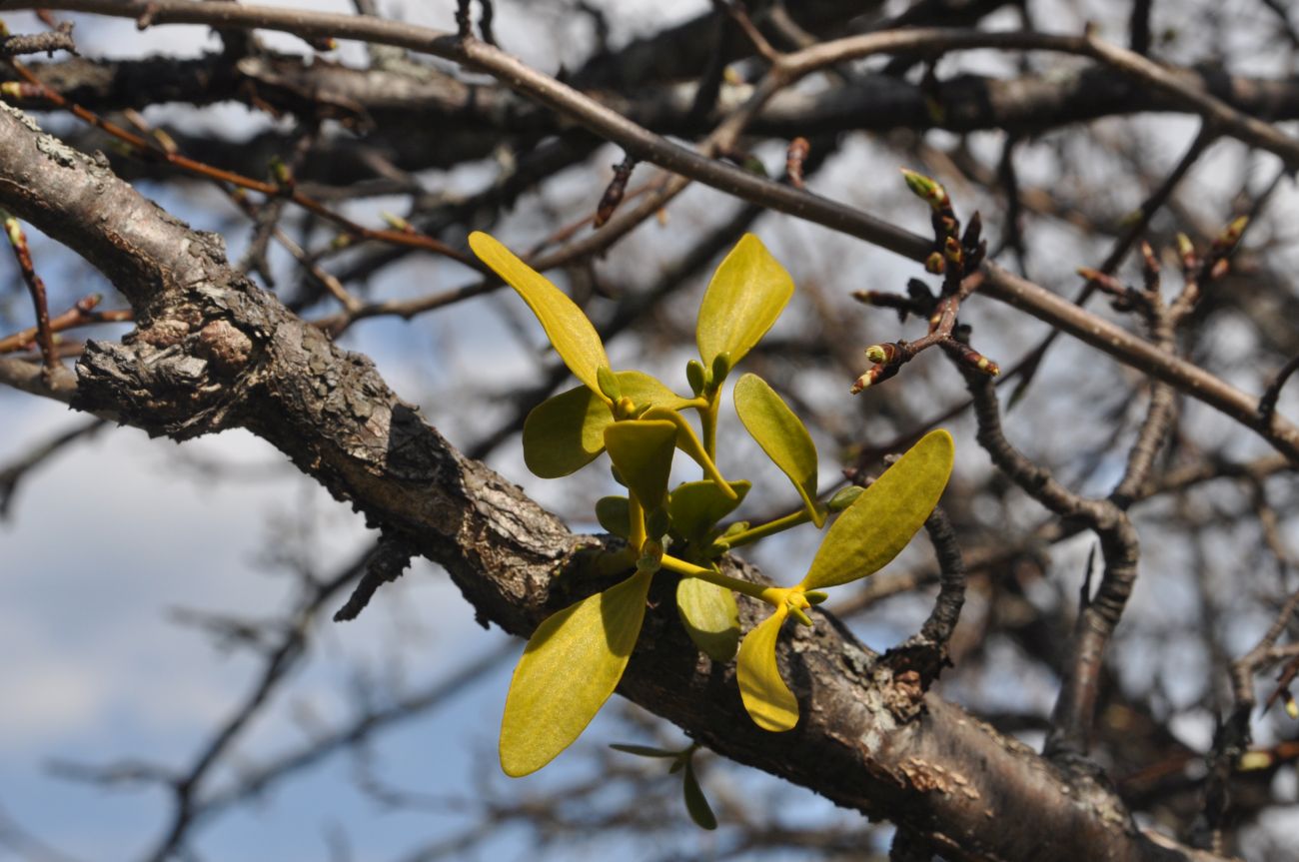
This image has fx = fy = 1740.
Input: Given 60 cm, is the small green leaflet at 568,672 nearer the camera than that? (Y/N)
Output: Y
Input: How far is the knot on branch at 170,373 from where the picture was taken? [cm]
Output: 33.2 cm
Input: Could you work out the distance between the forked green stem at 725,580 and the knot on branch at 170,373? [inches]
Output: 4.5 in
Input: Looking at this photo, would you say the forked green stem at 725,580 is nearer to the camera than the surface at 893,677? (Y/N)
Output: Y
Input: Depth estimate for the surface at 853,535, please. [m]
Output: 0.324 m
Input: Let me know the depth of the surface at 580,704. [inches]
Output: 12.5 in
